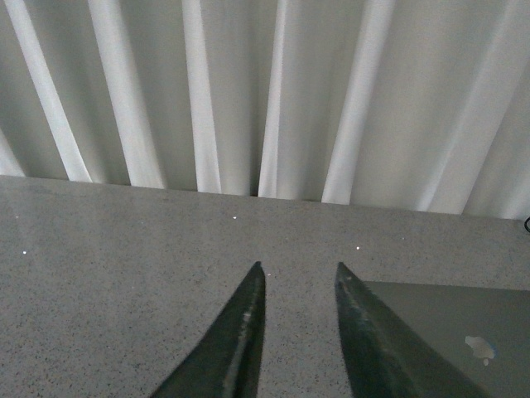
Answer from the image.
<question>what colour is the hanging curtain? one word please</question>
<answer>white</answer>
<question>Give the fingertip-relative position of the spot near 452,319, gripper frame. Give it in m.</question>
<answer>0.233 m to the right, then 0.271 m down, then 0.213 m forward</answer>
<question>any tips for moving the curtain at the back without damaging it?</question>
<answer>pinch a fold and pull gently</answer>
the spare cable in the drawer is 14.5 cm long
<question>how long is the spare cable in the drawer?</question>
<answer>14.5 cm</answer>
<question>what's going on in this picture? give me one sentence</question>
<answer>two blurry dark gripper fingers reach over a speckled grey surface with a dark flat panel on the right and a pale pleated curtain behind.</answer>
